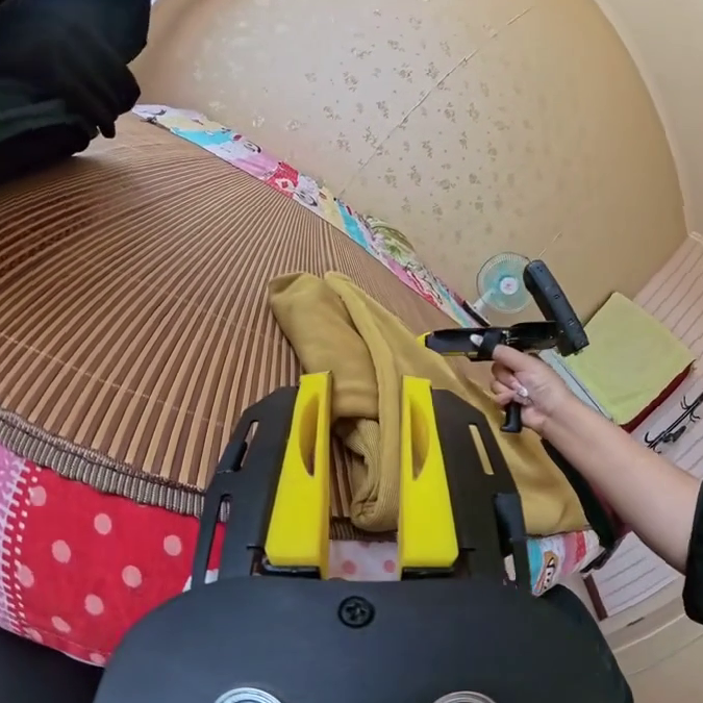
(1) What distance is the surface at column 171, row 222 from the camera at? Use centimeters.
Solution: It's 37.8 cm away.
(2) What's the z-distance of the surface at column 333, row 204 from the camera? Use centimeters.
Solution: The camera is 159.7 cm from the surface at column 333, row 204.
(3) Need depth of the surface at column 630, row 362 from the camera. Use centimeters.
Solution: It's about 213.6 cm away.
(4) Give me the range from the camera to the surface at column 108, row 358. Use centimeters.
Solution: That's 17.1 cm.
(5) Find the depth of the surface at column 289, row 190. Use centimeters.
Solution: Its depth is about 113.2 cm.
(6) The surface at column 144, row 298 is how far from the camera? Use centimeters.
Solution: Somewhere near 23.8 cm.
